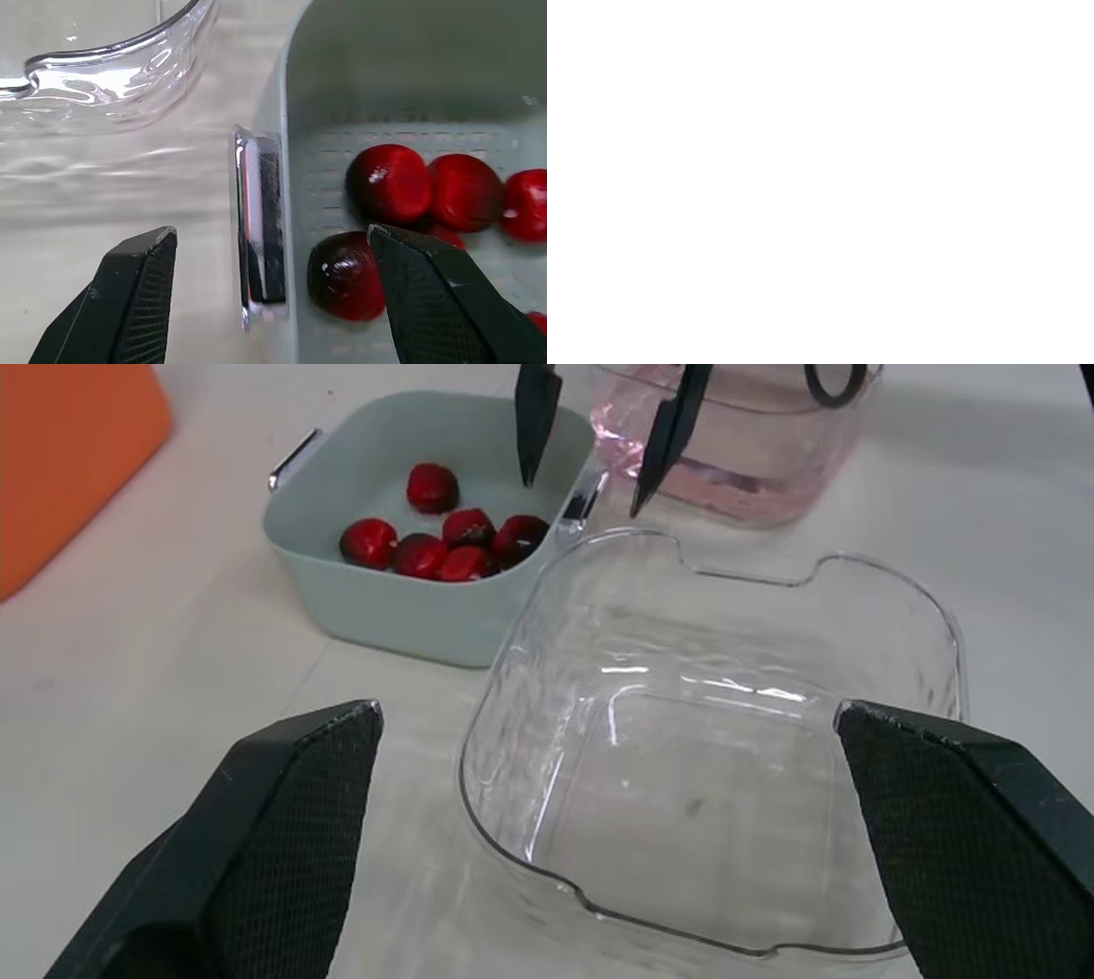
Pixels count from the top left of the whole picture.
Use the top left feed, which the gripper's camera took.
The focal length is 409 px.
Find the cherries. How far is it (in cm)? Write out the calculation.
Location: (390, 185)
Edges: (349, 193), (430, 176)
Size in the image = sqrt((430 - 349)**2 + (193 - 176)**2) = 83 px
Physical size ~ 3.0 cm
Depth = focal length * physical size / size in the image = 409 * 3.0 / 83 = 14.8 cm
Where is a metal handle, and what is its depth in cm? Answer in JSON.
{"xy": [260, 229], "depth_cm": 9.4}
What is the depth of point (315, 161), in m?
0.161
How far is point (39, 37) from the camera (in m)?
0.158
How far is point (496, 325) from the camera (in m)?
0.060
